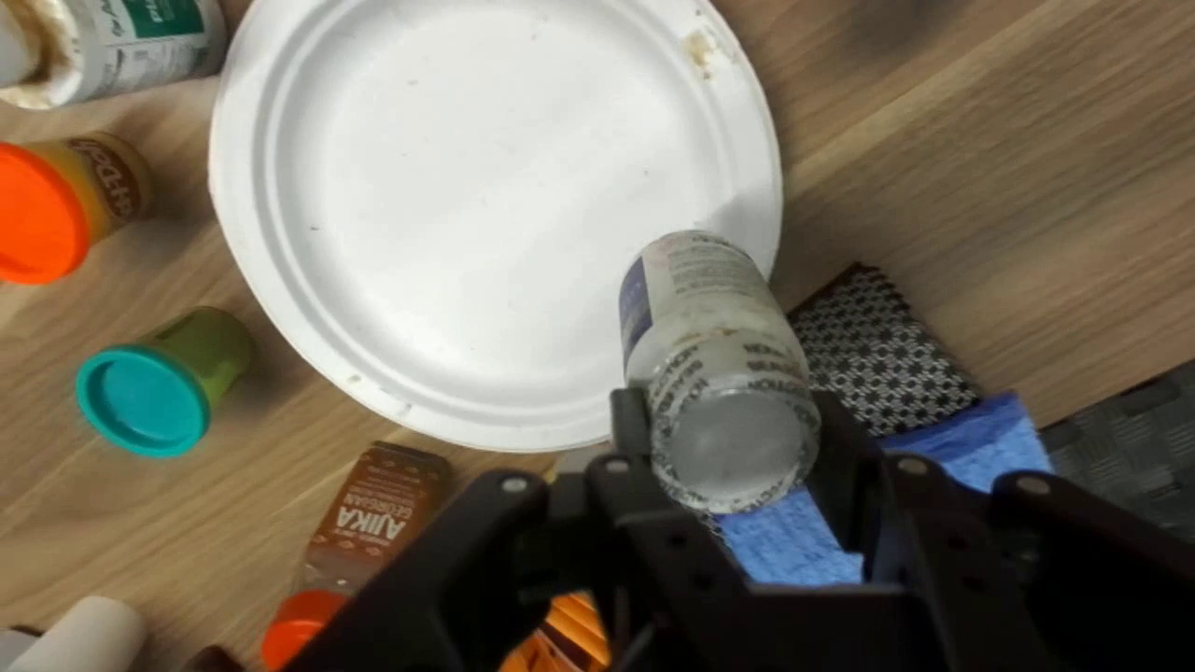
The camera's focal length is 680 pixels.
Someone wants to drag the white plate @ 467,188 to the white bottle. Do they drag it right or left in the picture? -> right
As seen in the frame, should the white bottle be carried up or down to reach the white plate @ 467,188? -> up
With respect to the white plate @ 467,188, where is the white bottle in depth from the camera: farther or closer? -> closer
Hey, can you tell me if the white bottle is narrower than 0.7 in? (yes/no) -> no
